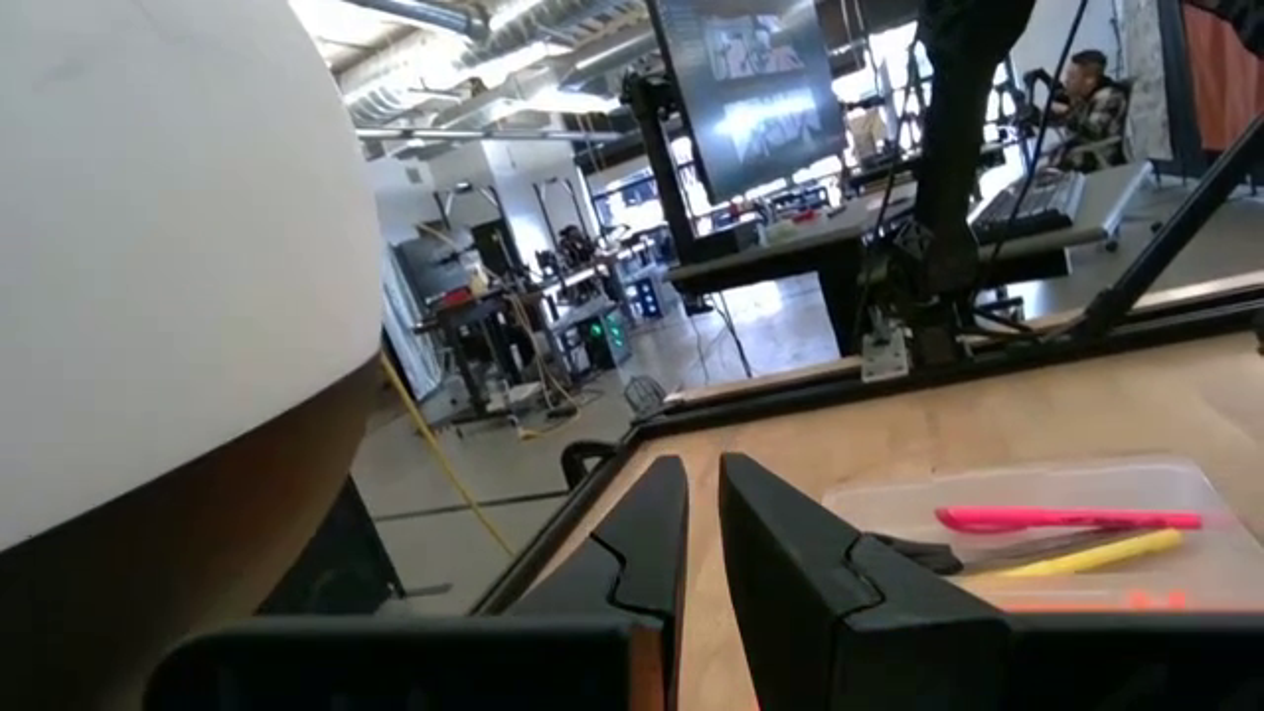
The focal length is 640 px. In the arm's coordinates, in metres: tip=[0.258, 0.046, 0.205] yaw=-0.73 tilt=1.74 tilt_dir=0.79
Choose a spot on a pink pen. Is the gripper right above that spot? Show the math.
Pink pen: at (976, 520)
Going straight down, the gripper lands: below the picture
Error right in the picture ~ 0.165 m
Error up in the picture ~ 0.300 m
Picture right, in the arm's axes = (cos(yaw), sin(yaw)) = (cos(-0.73), sin(-0.73)) = (0.745, -0.667)
Picture up, in the arm's axes = (-sin(yaw), cos(yaw)) = (0.667, 0.745)
Move = error right * picture right + error up * picture up = 0.165 * (0.745, -0.667) + 0.300 * (0.667, 0.745) = (0.323, 0.113) m
Goal = tip + move = (0.258, 0.046) + (0.323, 0.113) = (0.581, 0.159) m
Length of the move = sqrt(0.323**2 + 0.113**2) = 0.342 m
Lined up (within 0.02 m)? 0.342 >= 0.02, so no
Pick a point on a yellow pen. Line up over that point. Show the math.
Yellow pen: at (1156, 542)
Going straight down, the gripper lands: below the picture
Error right in the picture ~ 0.239 m
Error up in the picture ~ 0.240 m
Picture right, in the arm's axes = (cos(yaw), sin(yaw)) = (cos(-0.73), sin(-0.73)) = (0.745, -0.667)
Picture up, in the arm's axes = (-sin(yaw), cos(yaw)) = (0.667, 0.745)
Move = error right * picture right + error up * picture up = 0.239 * (0.745, -0.667) + 0.240 * (0.667, 0.745) = (0.338, 0.019) m
Goal = tip + move = (0.258, 0.046) + (0.338, 0.019) = (0.596, 0.065) m
Length of the move = sqrt(0.338**2 + 0.019**2) = 0.339 m
Lined up before the move (within 0.02 m)? 0.339 >= 0.02, so no
